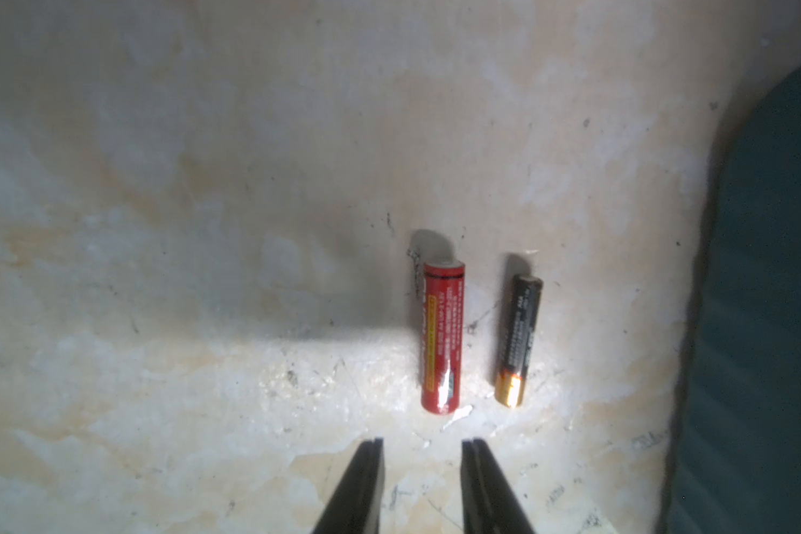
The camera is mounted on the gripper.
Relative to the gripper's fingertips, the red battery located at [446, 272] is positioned 0.4 centimetres right, 3.3 centimetres up and 3.3 centimetres forward.
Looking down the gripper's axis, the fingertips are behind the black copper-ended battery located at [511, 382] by 2.9 centimetres.
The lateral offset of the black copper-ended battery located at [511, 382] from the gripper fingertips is 2.7 centimetres right.
